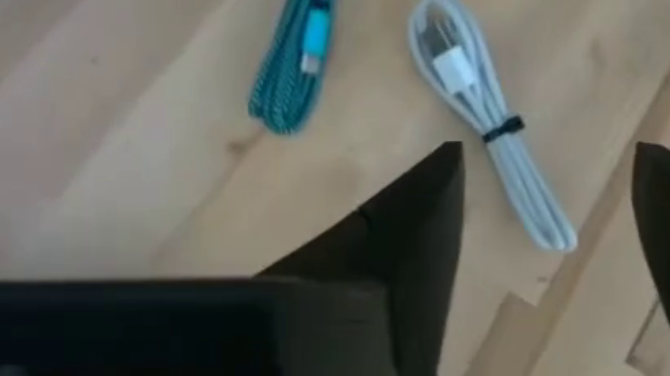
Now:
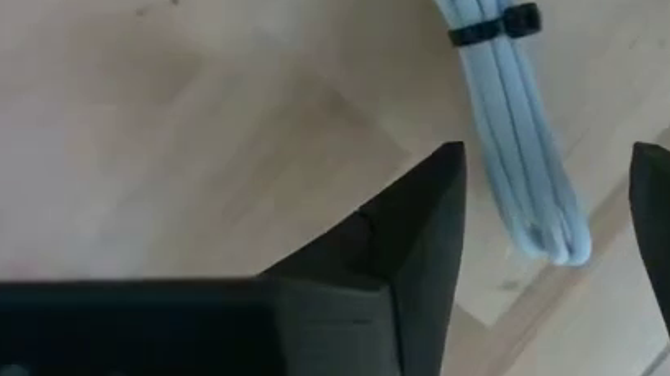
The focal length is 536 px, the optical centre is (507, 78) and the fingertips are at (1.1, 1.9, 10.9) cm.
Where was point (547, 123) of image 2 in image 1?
[538, 173]
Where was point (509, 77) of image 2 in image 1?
[513, 153]
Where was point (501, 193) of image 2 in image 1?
[525, 217]
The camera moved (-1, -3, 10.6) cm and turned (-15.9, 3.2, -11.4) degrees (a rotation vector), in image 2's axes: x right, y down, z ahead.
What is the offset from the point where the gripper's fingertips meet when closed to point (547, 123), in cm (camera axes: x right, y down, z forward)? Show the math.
Same point in image 1: (538, 173)
Lens distortion: small
Corrected for the turn = (538, 173) rotated by (15.9, -3.2, 11.4) degrees = (503, 25)
Parallax in y = 25 - 123 = -98 px
Pixels from centre = 25 - 78 = -53 px
Depth = (focal length × move down - pixels from centre × move ahead) / parallax = (536 × (-3) - (-53) × 10.6) / (-98) = (-1608 - (-561.8)) / (-98) = -1046.2 / (-98) = 10.7 cm
Right of the camera = (x - centre x) × depth / focal length = (547 - 507) × 10.7 / 536 = 0.8 cm
Down from the camera = (y - centre y) × depth / focal length = (123 - 78) × 10.7 / 536 = 0.9 cm
From the fingertips = (right, down, depth) - fingertips = (0.8, 0.9, 10.7) - (1.1, 1.9, 10.9) = (-0.3, -1.0, -0.2) cm
If I closed now, would that point be between the fingertips? yes
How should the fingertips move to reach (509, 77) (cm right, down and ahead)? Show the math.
Same point in image 1: (513, 153)
Lens distortion: small
Corrected for the turn = (513, 153) rotated by (15.9, -3.2, 11.4) degrees = (483, 1)
Parallax in y = 1 - 77 = -76 px
Pixels from centre = 1 - 78 = -77 px
Depth = (focal length × move down - pixels from centre × move ahead) / parallax = (536 × (-3) - (-77) × 10.6) / (-76) = (-1608 - (-816.2)) / (-76) = -791.8 / (-76) = 10.4 cm
Right of the camera = (x - centre x) × depth / focal length = (509 - 507) × 10.4 / 536 = 0.0 cm
Down from the camera = (y - centre y) × depth / focal length = (77 - 78) × 10.4 / 536 = 0.0 cm
From the fingertips = (right, down, depth) - fingertips = (0.0, 0.0, 10.4) - (1.1, 1.9, 10.9) = (-1.1, -1.9, -0.5) cm
If I closed now, would that point be between the fingertips? no
